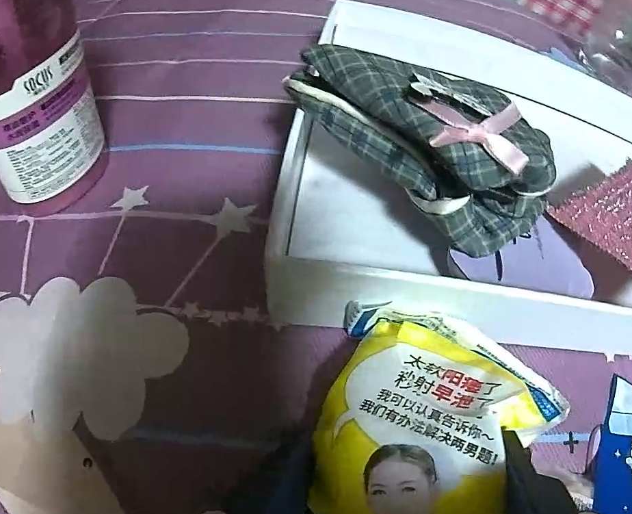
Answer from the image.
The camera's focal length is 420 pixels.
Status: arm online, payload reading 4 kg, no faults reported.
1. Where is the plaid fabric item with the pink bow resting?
In the white box
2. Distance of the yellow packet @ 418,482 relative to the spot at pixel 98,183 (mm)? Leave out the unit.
183
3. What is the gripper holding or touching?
A yellow packet with printed text
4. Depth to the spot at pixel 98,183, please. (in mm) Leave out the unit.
180
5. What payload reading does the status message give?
4 kg
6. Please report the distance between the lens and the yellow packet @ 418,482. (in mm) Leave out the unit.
91
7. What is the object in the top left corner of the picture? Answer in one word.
Bottle
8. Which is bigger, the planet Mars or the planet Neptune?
Neptune is bigger than Mars.
